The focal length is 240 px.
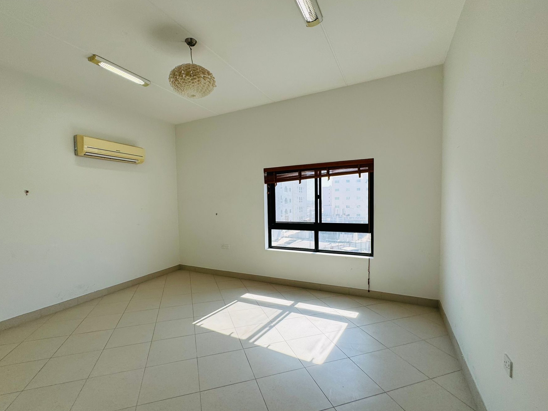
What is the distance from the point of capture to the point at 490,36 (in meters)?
1.60

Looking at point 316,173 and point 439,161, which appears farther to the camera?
point 316,173

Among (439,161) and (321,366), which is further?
(439,161)

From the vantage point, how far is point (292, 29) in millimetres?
2443

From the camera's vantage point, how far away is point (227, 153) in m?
4.62

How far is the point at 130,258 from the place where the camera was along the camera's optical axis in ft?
13.7

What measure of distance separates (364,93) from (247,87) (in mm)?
1661

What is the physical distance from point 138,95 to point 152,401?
155 inches

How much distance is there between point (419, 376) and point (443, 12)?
124 inches

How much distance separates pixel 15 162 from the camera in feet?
9.25

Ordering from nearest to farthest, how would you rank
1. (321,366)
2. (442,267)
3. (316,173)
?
(321,366) < (442,267) < (316,173)

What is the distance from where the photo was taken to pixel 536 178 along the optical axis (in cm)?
110

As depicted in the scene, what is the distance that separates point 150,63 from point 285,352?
11.6 feet

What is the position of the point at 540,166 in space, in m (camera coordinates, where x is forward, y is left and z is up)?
(1.07, -1.10, 0.16)

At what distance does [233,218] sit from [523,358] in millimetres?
3979

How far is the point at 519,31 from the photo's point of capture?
1.26 metres

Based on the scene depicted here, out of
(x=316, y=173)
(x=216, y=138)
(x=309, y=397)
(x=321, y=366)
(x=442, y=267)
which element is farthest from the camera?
(x=216, y=138)

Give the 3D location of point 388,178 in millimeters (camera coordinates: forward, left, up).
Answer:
(3439, -1558, 361)

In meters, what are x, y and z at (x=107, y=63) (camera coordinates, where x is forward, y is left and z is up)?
(2.75, 1.93, 1.63)

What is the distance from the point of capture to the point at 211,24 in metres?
2.31

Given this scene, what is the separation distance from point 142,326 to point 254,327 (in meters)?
1.36

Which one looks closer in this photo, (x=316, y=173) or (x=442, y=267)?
(x=442, y=267)

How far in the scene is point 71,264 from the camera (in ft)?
10.9
